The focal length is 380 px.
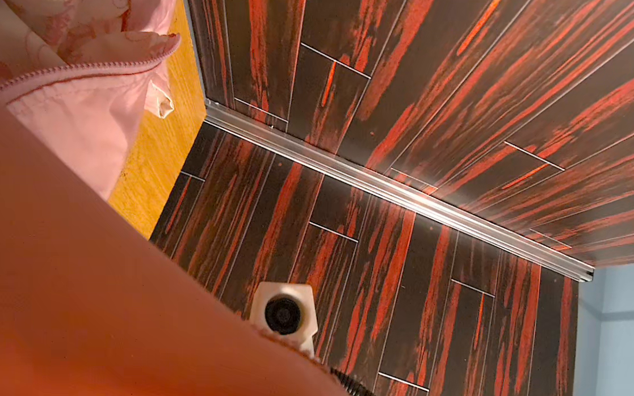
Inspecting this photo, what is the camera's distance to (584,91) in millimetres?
454

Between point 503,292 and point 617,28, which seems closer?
point 617,28

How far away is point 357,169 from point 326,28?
0.341 m

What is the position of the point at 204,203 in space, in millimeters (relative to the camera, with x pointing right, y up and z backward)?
(-221, -14, -779)

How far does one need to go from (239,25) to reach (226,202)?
12.54 inches

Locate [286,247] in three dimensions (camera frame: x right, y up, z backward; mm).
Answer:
(-58, -98, -777)

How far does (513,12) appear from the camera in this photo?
0.409 m

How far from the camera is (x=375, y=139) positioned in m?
0.714

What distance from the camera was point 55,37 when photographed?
0.955 ft

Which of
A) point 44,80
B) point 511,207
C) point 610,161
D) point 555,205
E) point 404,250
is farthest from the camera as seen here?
point 404,250

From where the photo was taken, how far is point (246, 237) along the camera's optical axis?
771 millimetres

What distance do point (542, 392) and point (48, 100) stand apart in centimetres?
93.6

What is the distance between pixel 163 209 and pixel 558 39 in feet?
2.230

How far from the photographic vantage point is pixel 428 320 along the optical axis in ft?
2.536

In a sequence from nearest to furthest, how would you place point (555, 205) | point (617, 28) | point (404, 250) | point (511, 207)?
point (617, 28), point (555, 205), point (511, 207), point (404, 250)

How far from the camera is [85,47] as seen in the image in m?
0.336

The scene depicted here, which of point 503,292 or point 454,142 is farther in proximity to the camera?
point 503,292

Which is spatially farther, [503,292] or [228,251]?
[503,292]

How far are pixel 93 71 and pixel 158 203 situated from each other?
0.445 metres

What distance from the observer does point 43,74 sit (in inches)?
9.37

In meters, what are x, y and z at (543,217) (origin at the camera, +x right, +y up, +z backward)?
(0.450, -0.037, -0.731)

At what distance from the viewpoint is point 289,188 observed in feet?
2.688

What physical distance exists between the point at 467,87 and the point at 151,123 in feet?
1.420
